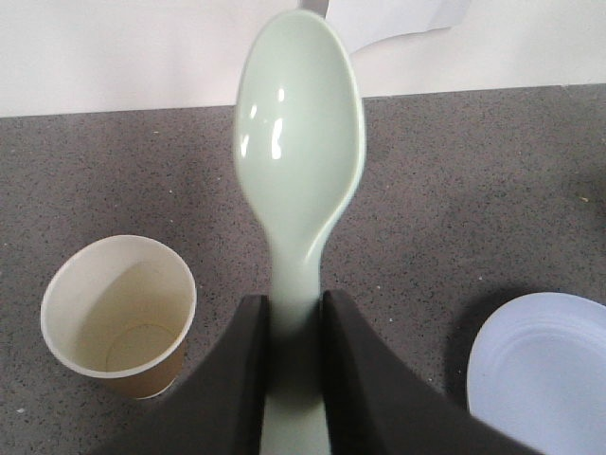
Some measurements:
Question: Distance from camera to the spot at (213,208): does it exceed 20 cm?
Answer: yes

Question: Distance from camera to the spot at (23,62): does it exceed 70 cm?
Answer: no

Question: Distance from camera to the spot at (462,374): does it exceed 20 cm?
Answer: yes

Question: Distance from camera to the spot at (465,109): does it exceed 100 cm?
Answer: no

